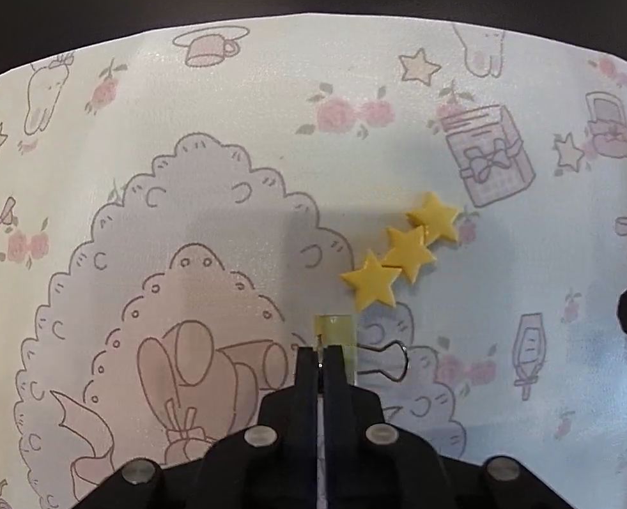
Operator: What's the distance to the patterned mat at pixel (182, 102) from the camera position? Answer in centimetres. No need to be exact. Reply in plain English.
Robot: The patterned mat at pixel (182, 102) sits 17cm from the camera.
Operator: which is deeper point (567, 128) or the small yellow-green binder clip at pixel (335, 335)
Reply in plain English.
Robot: Depth comparison of point (567, 128) and the small yellow-green binder clip at pixel (335, 335): the farther is point (567, 128).
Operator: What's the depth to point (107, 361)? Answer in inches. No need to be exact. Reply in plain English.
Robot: Point (107, 361) has a depth from the camera of 7in.
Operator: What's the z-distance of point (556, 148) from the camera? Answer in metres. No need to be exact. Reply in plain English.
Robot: The camera sees point (556, 148) at a depth of 0.17m.
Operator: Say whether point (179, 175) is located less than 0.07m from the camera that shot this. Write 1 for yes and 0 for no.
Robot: 0
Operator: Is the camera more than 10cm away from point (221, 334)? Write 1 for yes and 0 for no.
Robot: 1
